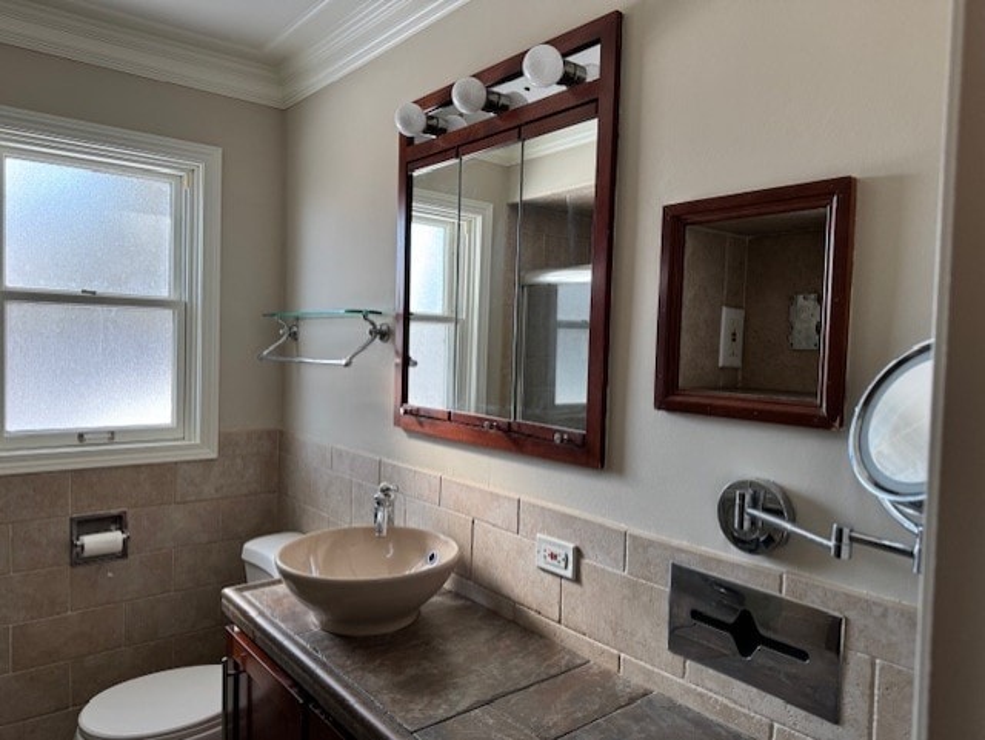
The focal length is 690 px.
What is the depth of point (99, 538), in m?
2.381
